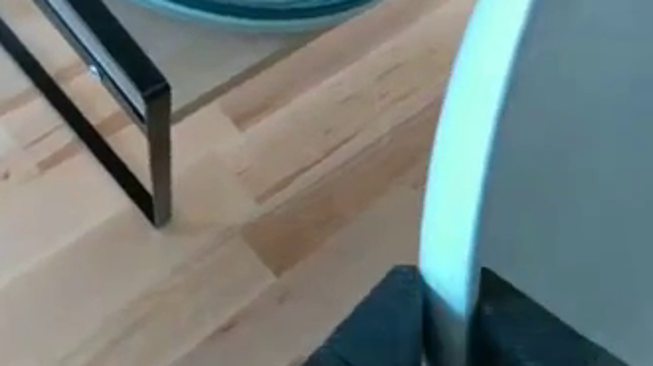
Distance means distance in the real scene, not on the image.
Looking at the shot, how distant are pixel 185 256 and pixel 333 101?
153mm

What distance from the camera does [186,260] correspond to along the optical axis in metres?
0.397

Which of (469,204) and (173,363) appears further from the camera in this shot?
(173,363)

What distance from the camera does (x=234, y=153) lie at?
0.431m

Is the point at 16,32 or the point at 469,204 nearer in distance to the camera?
the point at 469,204

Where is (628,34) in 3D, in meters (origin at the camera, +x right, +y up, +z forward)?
(0.071, 0.035, 0.143)

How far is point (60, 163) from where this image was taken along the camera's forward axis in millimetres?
399

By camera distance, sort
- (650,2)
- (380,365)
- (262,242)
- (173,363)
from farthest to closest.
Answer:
(262,242)
(173,363)
(650,2)
(380,365)

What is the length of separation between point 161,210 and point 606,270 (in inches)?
10.79

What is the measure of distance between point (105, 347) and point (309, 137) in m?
0.185

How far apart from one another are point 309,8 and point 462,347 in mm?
203

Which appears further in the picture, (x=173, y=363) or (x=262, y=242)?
(x=262, y=242)

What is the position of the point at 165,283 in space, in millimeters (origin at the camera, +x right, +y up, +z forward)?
(-94, -60, 388)

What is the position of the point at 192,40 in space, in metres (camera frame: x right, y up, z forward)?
(-0.057, 0.061, 0.282)

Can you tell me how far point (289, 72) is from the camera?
466 millimetres

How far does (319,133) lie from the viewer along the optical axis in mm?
453

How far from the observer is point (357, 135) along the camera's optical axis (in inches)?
18.13

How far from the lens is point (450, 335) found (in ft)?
0.290

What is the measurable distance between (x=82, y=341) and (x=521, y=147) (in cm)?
31.2

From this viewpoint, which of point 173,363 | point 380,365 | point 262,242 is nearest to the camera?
point 380,365

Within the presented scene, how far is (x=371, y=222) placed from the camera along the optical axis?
43.7 centimetres

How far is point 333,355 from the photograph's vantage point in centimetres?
7.2

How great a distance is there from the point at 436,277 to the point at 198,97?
204mm
